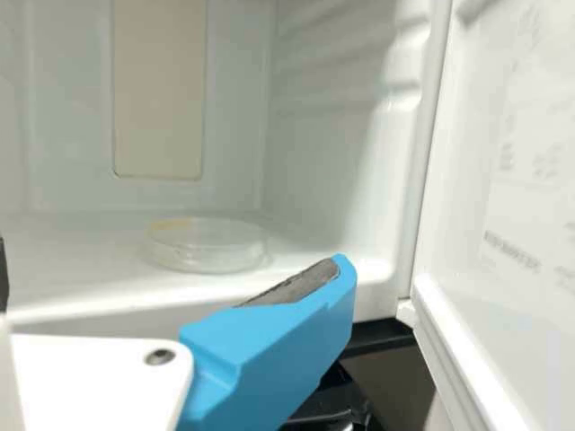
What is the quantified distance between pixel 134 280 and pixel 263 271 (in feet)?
0.291

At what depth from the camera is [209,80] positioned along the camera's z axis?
1.578ft

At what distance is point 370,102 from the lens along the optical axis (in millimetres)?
338

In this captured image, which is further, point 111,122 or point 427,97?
point 111,122

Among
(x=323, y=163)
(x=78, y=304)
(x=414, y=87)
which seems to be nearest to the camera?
(x=78, y=304)

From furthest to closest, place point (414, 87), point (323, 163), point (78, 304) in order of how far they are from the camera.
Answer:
point (323, 163) > point (414, 87) > point (78, 304)

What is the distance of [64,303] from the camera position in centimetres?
22.1

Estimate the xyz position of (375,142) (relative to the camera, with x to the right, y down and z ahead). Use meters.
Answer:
(0.073, -0.060, 0.333)

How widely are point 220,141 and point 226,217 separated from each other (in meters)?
0.096

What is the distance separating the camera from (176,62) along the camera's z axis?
46.3cm

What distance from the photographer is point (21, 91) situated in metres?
0.415

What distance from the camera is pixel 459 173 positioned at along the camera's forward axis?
0.271m

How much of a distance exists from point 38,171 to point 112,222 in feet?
0.353

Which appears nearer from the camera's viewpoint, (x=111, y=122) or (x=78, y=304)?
(x=78, y=304)

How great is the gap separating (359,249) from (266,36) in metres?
0.296

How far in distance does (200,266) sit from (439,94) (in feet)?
0.684

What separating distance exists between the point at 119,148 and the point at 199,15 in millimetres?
176

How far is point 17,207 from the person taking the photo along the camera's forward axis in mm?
430

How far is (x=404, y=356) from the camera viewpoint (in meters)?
0.337

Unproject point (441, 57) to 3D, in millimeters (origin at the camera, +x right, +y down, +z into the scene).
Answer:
(109, -111, 287)

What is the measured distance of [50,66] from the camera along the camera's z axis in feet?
1.386

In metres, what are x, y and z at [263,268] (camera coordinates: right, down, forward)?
(-0.018, 0.041, 0.304)
